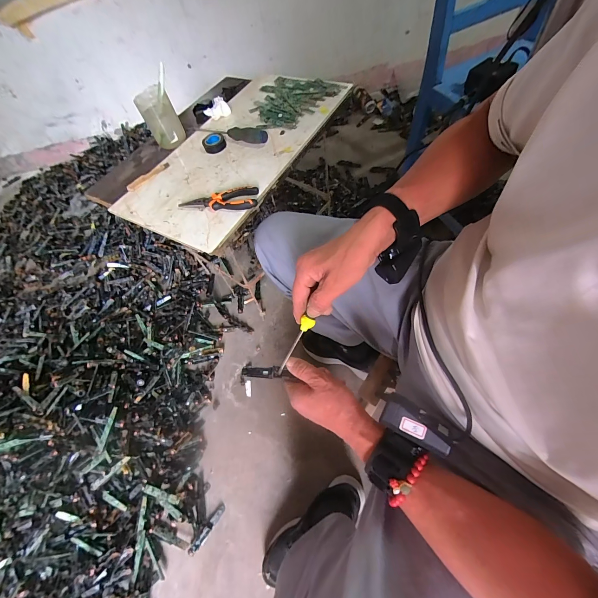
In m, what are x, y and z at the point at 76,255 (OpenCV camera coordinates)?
(-0.876, -0.171, 1.116)

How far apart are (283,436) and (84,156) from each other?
152.4cm

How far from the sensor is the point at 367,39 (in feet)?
3.559

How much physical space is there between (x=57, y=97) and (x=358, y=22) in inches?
49.19

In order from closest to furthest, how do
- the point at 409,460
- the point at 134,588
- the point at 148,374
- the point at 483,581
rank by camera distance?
the point at 483,581 < the point at 409,460 < the point at 134,588 < the point at 148,374

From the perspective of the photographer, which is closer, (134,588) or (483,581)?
(483,581)

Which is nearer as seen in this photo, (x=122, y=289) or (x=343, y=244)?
(x=343, y=244)

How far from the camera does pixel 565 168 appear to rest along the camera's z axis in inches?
7.89

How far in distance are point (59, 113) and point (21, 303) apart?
0.848 metres

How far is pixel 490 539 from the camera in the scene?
0.760 ft

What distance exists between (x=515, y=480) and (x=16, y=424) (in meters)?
0.961

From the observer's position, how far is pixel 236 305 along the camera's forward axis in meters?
0.970

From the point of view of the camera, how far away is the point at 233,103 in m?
0.713

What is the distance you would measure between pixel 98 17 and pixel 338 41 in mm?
842

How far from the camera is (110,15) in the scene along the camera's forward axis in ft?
3.182

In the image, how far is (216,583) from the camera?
620mm

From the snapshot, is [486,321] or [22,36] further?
[22,36]

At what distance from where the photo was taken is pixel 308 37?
1.058m

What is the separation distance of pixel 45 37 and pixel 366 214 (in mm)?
1480

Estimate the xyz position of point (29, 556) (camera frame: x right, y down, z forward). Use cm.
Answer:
(-56.8, 54.2, 59.6)

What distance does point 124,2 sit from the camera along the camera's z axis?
0.926 m

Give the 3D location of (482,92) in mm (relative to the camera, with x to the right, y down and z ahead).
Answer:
(397, -448, 613)

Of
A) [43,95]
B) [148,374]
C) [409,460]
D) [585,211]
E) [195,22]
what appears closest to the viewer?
[585,211]
